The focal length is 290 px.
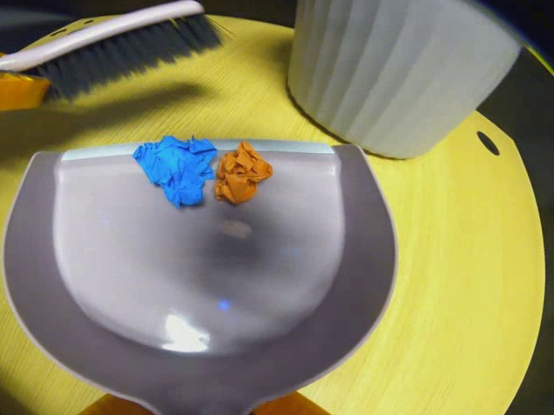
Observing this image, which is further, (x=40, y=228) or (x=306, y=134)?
(x=306, y=134)

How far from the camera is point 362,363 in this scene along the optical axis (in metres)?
0.13

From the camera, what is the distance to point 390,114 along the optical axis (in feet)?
0.60

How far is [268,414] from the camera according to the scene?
7.6cm

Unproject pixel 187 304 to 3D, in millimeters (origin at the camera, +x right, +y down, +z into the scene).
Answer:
(-42, 54, 124)

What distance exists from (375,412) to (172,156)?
203 mm

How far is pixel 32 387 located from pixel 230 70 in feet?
1.09

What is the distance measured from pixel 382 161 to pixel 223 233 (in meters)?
0.14

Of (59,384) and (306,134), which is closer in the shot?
(59,384)

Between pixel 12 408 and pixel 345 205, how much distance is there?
248 millimetres

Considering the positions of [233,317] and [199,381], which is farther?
[233,317]

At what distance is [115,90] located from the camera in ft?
0.69

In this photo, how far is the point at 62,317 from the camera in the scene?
0.292 ft

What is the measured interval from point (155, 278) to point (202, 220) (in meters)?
0.04

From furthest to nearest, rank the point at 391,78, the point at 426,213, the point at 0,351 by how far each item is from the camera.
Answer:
the point at 426,213 > the point at 391,78 > the point at 0,351

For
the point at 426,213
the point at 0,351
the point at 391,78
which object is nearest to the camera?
the point at 0,351

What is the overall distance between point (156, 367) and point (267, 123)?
0.20 meters

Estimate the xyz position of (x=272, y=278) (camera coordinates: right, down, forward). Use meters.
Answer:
(-0.002, 0.041, 0.140)

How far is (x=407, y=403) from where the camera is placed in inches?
4.69

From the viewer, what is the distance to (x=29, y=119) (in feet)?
0.58

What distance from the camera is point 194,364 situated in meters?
0.10

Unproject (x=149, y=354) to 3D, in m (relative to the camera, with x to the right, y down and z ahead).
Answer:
(-0.056, 0.078, 0.103)

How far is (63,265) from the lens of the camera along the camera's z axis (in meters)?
0.11
